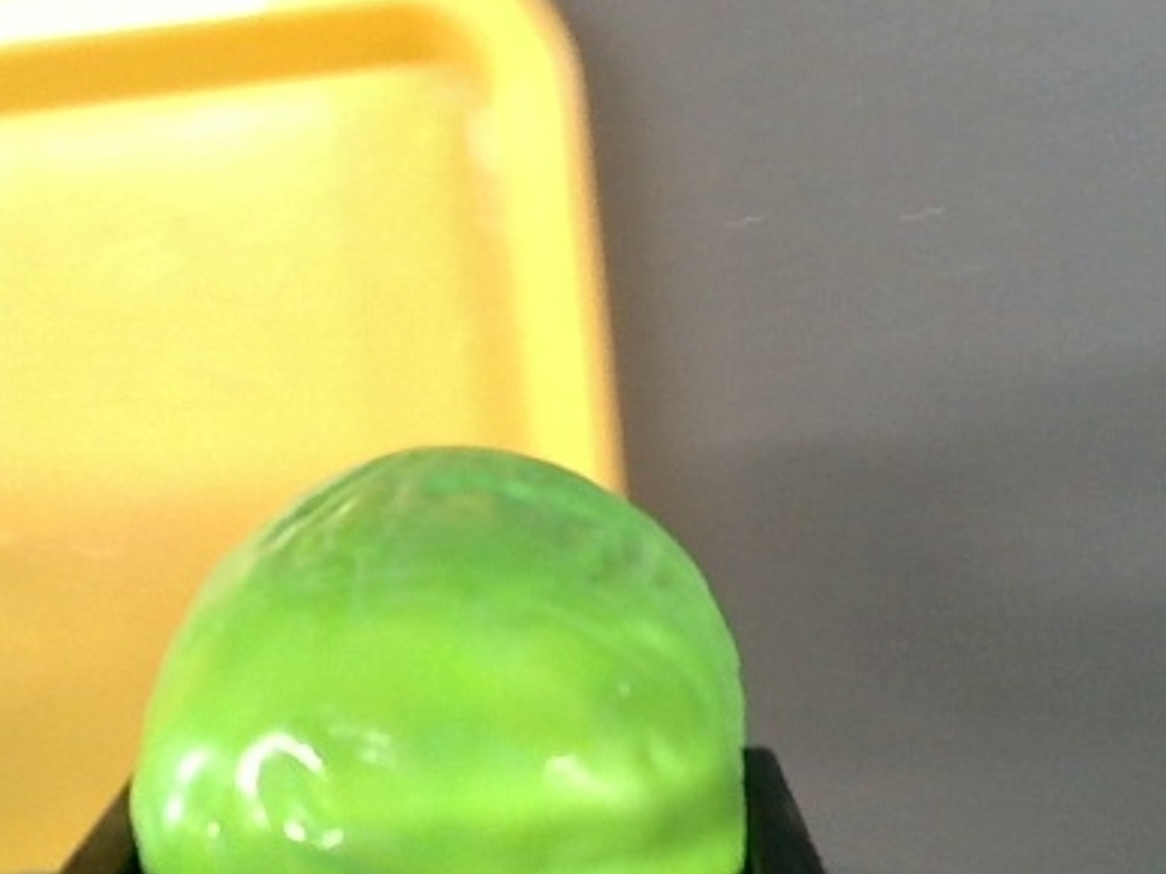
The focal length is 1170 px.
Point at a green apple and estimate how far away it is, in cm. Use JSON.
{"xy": [438, 785], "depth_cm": 11.0}
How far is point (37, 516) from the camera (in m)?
0.304
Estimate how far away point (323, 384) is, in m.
0.294
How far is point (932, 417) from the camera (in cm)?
29.0
